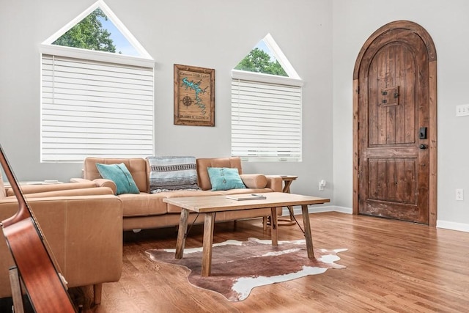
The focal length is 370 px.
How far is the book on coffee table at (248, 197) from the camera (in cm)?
289.7
